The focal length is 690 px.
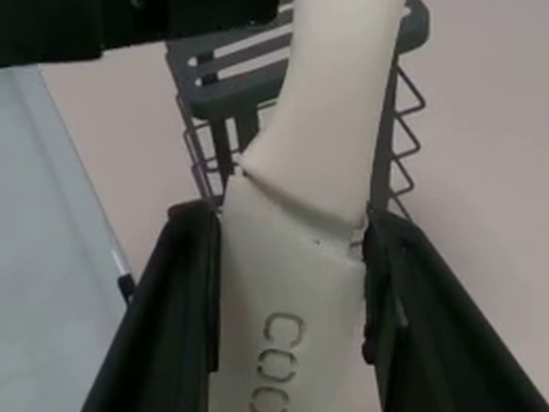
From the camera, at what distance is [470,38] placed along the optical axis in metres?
0.600

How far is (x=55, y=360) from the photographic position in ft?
3.915

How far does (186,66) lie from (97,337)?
999mm

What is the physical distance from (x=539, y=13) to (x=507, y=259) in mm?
274

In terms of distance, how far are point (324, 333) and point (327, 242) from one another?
1.6 cm

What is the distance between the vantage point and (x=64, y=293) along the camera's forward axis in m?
1.280

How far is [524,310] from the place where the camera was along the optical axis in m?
0.428

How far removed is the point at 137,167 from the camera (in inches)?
20.49

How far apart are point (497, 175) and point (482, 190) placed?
0.019 m

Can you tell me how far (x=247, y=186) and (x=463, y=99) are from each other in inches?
18.75

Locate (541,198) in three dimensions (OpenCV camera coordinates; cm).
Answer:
(18.4, -0.4, 48.5)

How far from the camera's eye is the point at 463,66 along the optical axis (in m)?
0.578

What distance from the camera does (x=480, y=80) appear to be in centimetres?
56.6

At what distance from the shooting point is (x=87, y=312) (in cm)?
125.0

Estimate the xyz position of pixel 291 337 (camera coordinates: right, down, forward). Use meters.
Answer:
(0.002, 0.022, 0.112)

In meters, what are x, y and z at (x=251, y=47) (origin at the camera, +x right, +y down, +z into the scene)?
(-0.012, -0.072, 0.320)

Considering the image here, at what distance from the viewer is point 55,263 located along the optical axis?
1324 millimetres
